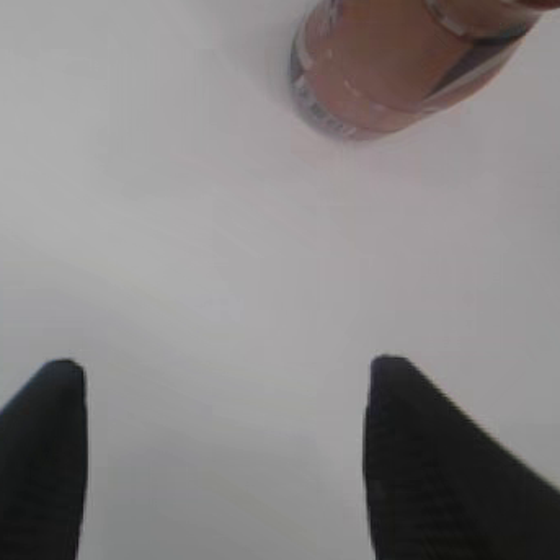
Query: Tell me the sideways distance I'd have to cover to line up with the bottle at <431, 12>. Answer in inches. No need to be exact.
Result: right 2 in
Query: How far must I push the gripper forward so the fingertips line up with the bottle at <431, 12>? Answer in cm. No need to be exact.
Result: 12 cm
